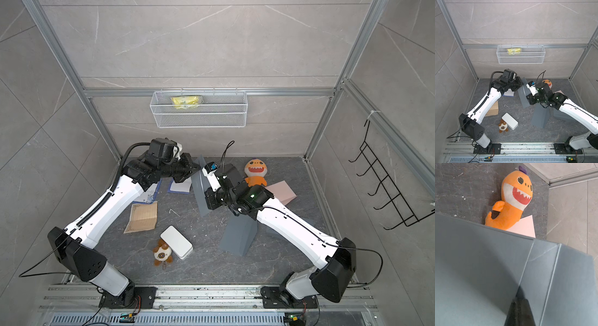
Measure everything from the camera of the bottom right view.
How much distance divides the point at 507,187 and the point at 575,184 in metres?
0.473

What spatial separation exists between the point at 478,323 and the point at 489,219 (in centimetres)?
34.2

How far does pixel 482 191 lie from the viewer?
43.2 centimetres

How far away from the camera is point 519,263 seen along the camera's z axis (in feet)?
0.320

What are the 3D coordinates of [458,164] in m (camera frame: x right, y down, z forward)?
(-0.156, -0.202, 0.371)

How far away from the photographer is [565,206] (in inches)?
30.17

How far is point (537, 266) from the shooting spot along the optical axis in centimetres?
9.3

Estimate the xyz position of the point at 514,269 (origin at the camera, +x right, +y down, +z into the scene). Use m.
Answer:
(-0.001, 0.016, 0.100)

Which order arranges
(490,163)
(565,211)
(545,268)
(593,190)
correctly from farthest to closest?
(565,211) → (593,190) → (490,163) → (545,268)

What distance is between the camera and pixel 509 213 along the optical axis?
0.452 m

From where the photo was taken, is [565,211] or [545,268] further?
[565,211]

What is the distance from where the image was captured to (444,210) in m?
0.353

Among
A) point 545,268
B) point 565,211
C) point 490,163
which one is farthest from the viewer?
point 565,211

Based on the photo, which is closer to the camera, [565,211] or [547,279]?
[547,279]

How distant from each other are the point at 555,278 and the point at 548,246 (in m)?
0.020

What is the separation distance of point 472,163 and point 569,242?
57.2 cm

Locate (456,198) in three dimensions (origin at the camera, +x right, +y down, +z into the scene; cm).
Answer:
(-15.9, -11.5, 37.2)

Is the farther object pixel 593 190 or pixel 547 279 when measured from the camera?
pixel 593 190

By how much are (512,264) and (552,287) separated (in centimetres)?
3.0

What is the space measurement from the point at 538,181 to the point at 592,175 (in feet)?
0.867

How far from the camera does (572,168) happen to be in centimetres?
65.2

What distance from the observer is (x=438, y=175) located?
0.337 m

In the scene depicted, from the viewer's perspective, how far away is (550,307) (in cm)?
9.8
